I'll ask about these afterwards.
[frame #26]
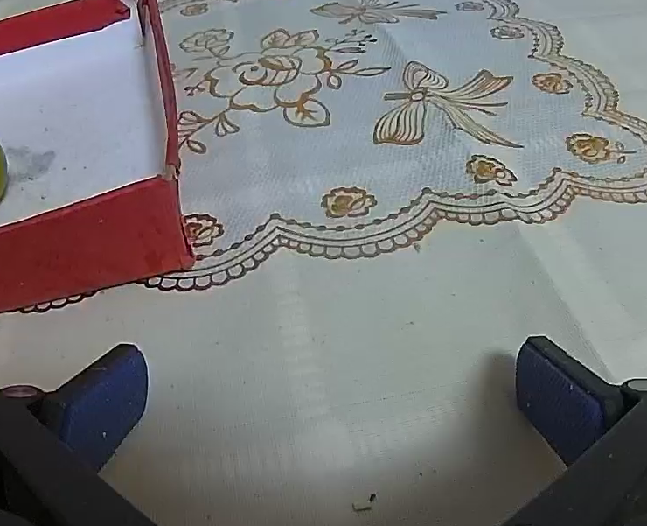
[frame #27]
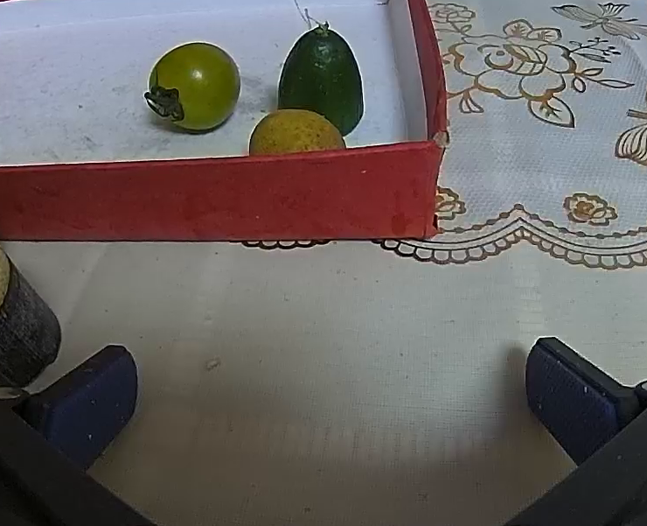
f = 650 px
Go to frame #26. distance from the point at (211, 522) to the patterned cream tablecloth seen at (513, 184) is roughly 0.15m
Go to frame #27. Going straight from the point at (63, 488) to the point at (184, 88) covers 0.18m.
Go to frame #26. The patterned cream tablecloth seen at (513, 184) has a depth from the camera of 0.22m.
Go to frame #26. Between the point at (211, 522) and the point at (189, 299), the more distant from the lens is the point at (189, 299).
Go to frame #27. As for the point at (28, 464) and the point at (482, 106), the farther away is the point at (482, 106).
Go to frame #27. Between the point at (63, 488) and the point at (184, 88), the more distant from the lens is the point at (184, 88).
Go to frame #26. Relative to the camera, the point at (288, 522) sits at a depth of 0.13m.
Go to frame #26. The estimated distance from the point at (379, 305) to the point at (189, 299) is 0.06m.
